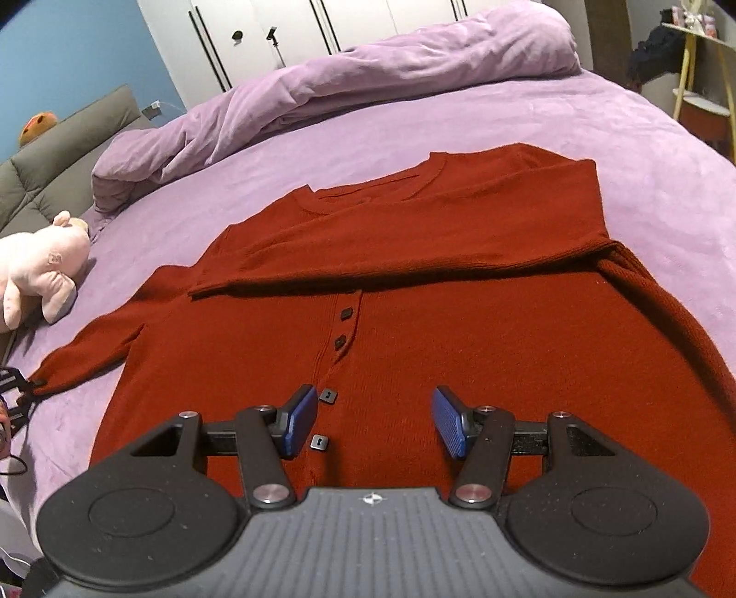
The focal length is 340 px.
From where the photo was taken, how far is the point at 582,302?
0.622ft

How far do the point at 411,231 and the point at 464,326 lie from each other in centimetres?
12.3

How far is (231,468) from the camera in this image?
0.171m

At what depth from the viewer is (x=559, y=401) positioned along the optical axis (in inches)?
6.07

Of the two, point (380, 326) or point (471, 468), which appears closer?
point (471, 468)

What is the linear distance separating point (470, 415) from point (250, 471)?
65 mm

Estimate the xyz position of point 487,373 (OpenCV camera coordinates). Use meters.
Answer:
(0.063, 0.034, 0.181)

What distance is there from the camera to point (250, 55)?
168.8cm

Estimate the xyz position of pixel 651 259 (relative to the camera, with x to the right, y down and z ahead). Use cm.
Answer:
(21.5, -4.1, 19.7)

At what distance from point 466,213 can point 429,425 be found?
201mm

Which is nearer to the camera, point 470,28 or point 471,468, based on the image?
point 471,468

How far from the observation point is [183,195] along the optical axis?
725mm

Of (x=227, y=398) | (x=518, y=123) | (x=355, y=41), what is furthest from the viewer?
(x=355, y=41)

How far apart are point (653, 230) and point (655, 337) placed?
0.426 ft

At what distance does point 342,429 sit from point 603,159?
396 mm

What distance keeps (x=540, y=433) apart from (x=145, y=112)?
2603 mm

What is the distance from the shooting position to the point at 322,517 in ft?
0.166

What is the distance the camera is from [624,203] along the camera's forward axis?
249mm

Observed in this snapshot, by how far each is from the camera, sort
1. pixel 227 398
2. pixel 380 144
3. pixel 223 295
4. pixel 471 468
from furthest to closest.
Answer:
pixel 380 144 > pixel 223 295 > pixel 227 398 > pixel 471 468

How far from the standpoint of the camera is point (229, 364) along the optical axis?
245 mm

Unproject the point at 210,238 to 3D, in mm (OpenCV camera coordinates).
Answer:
(-244, -110, 464)

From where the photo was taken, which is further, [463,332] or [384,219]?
[384,219]

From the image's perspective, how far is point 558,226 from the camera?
0.243 metres
